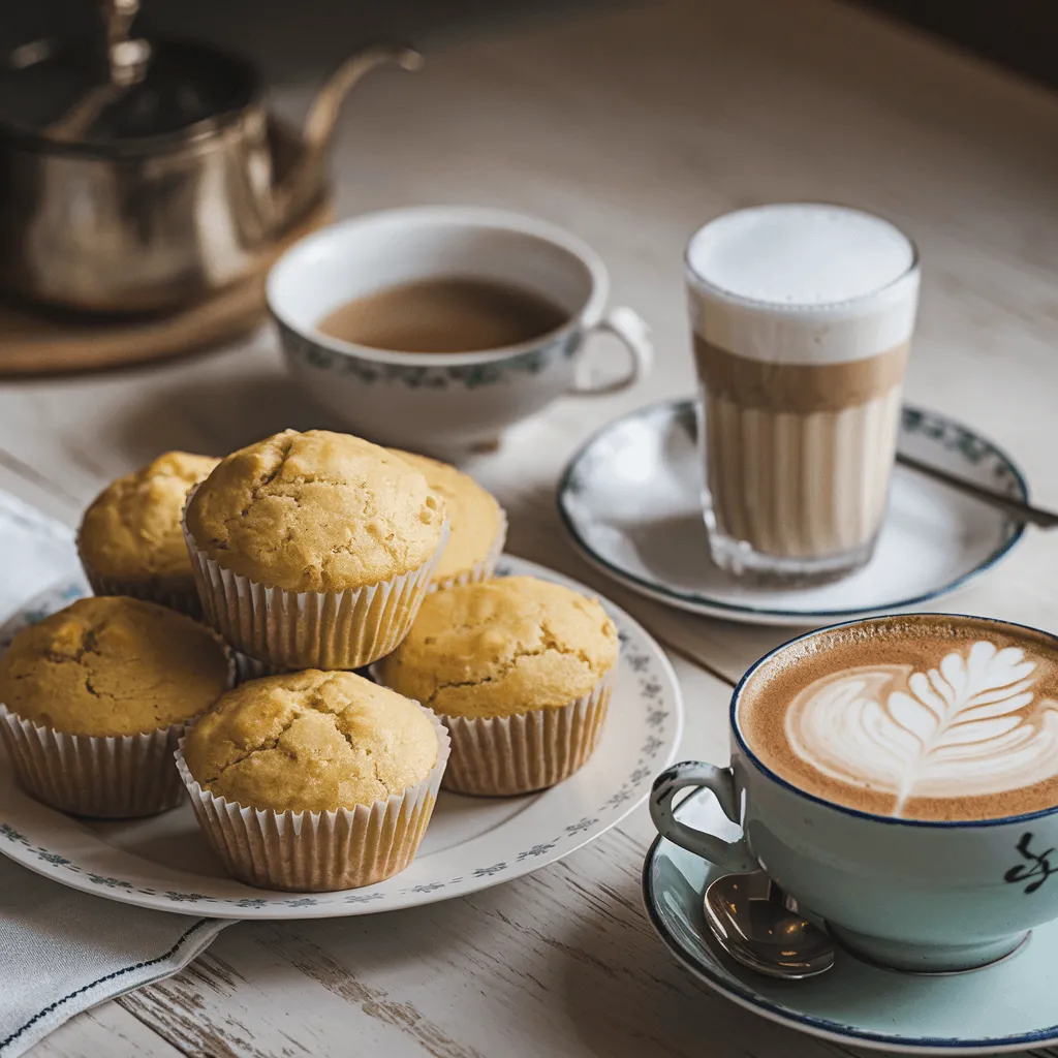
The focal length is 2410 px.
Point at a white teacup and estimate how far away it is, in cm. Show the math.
Pixel: (445, 378)
Edge pixels: (274, 314), (646, 331)
Size in the image = √((646 - 274)² + (331 - 314)²) = 372 px
Actual size ≈ 13.0 cm
Depth = focal length × actual size / size in the image = 2410 × 13.0 / 372 = 84.2 cm
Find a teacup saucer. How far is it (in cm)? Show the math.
Pixel: (670, 530)
Edge pixels: (562, 515), (1022, 530)
Size in the image = √((1022 - 562)² + (530 - 515)²) = 460 px
Actual size ≈ 15.2 cm
Depth = focal length × actual size / size in the image = 2410 × 15.2 / 460 = 79.6 cm
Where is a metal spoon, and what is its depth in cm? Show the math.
Pixel: (765, 928)
Edge pixels: (709, 885), (826, 971)
Size in the image = √((826 - 709)² + (971 - 885)²) = 145 px
Actual size ≈ 3.5 cm
Depth = focal length × actual size / size in the image = 2410 × 3.5 / 145 = 58.2 cm
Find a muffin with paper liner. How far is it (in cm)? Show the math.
Pixel: (314, 780)
Edge pixels: (185, 784), (441, 776)
Size in the image = √((441 - 185)² + (784 - 776)²) = 256 px
Actual size ≈ 6.6 cm
Depth = focal length × actual size / size in the image = 2410 × 6.6 / 256 = 62.1 cm
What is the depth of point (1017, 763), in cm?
57.0
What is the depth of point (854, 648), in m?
0.607
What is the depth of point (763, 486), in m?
0.763
